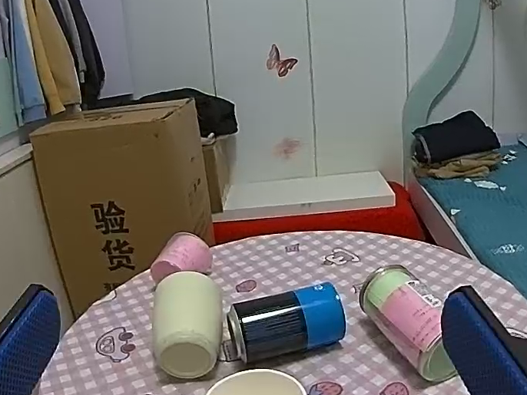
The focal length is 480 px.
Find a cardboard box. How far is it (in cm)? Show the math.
Location: (215, 147)
Edges: (217, 137), (217, 212)
Size in the image = 212 - 137 = 75 px
True size ≈ 29.0 cm
Depth = focal length × true size / size in the image = 480 × 29.0 / 75 = 185.6 cm
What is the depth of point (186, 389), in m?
0.433
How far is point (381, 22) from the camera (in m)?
1.802
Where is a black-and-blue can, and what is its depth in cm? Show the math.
Location: (296, 320)
Edges: (230, 337), (344, 309)
Size in the image = √((344 - 230)² + (337 - 309)²) = 117 px
True size ≈ 11.7 cm
Depth = focal length × true size / size in the image = 480 × 11.7 / 117 = 48.0 cm
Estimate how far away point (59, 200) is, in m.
1.319
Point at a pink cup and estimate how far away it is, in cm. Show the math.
Location: (185, 251)
Edges: (155, 259), (210, 250)
Size in the image = √((210 - 155)² + (259 - 250)²) = 56 px
True size ≈ 7.7 cm
Depth = focal length × true size / size in the image = 480 × 7.7 / 56 = 66.0 cm
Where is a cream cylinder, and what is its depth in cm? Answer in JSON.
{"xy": [185, 300], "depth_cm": 47.3}
